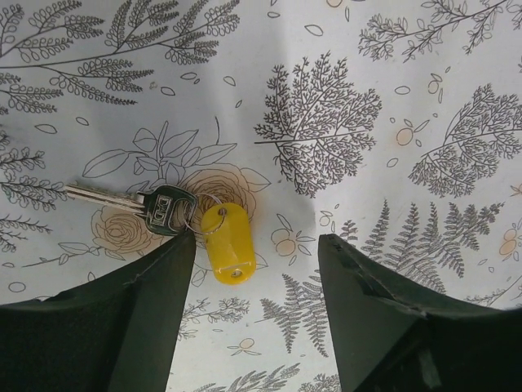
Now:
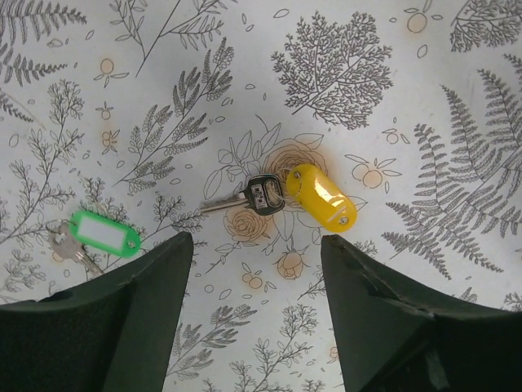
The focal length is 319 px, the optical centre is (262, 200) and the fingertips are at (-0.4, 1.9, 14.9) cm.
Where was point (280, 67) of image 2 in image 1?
[276, 85]
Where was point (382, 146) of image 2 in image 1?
[312, 223]
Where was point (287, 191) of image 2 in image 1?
[199, 221]
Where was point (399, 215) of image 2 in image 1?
[286, 288]
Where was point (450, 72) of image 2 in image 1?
[397, 192]
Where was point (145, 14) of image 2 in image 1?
out of view
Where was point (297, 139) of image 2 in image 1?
[242, 171]
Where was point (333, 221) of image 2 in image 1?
[227, 271]
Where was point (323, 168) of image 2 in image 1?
[249, 215]
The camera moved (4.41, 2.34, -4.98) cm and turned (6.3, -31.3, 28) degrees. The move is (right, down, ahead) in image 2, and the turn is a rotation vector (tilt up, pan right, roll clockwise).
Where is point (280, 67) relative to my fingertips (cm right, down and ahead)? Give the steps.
Match in image 1: (276, 85)
Lens distortion: small
Corrected for the turn = (276, 85) rotated by (-6.3, 31.3, -28) degrees = (404, 72)
Shift in x = 404 - 280 = 124 px
Pixels from centre = 404 - 262 = 142 px
Depth = (focal length * move right - pixels from centre * move ahead) / shift = (319 * 4.41 - 142 * (-4.98)) / 124 = (1406.79 - (-707.16)) / 124 = 2113.95 / 124 = 17.0 cm
Right of the camera = (x - centre x) * depth / focal length = (280 - 262) * 17.0 / 319 = 1.0 cm
Down from the camera = (y - centre y) * depth / focal length = (67 - 200) * 17.0 / 319 = -7.1 cm
Offset = (right, down, depth) - fingertips = (1.0, -7.1, 17.0) - (-0.4, 1.9, 14.9) = (1.4, -9.0, 2.1) cm
Would closing now pinch that exact spot? no
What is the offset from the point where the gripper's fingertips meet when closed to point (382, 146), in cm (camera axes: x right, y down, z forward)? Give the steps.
Match in image 1: (312, 223)
Lens distortion: small
Corrected for the turn = (312, 223) rotated by (-6.3, 31.3, -28) degrees = (543, 184)
Shift in x = 543 - 382 = 161 px
Pixels from centre = 543 - 262 = 281 px
Depth = (focal length * move right - pixels from centre * move ahead) / shift = (319 * 4.41 - 281 * (-4.98)) / 161 = (1406.79 - (-1399.38)) / 161 = 2806.17 / 161 = 17.4 cm
Right of the camera = (x - centre x) * depth / focal length = (382 - 262) * 17.4 / 319 = 6.5 cm
Down from the camera = (y - centre y) * depth / focal length = (146 - 200) * 17.4 / 319 = -2.9 cm
Offset = (right, down, depth) - fingertips = (6.5, -2.9, 17.4) - (-0.4, 1.9, 14.9) = (6.9, -4.8, 2.5) cm
Would closing now pinch that exact spot? no
